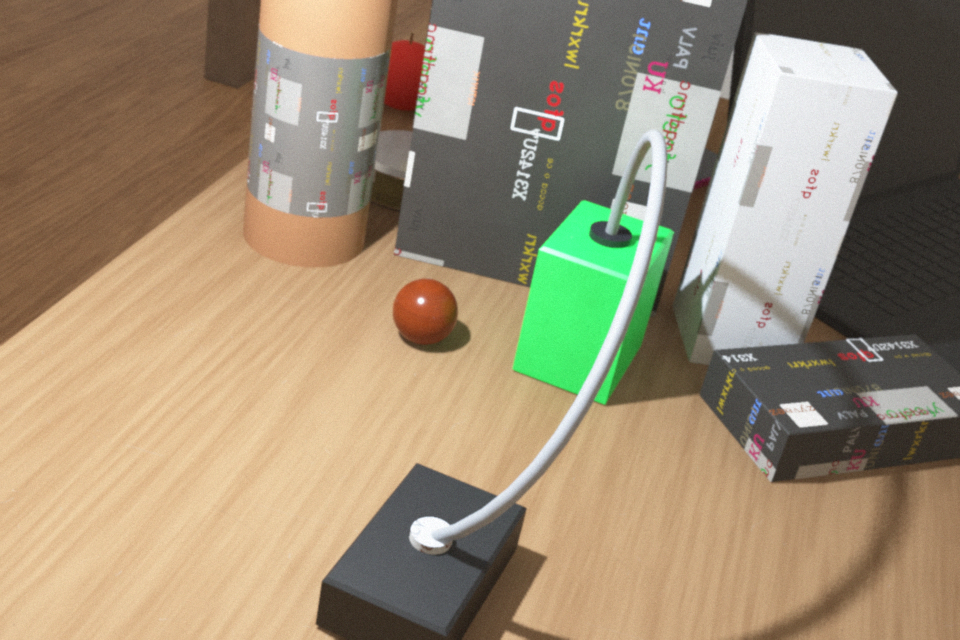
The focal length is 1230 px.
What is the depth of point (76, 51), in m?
3.11
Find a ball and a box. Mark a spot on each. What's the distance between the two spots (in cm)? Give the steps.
Ball: at (425, 311), depth ≈ 77.7 cm
Box: at (836, 405), depth ≈ 75.8 cm
Gap across the image ≈ 26.0 cm
Depth gap = 77.7 - 75.8 = 1.9 cm
Distance = sqrt(gap across the image^2 + depth gap^2) = sqrt(26.0^2 + 1.9^2) = 26.1 cm
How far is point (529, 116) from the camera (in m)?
0.83
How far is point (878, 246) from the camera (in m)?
1.02
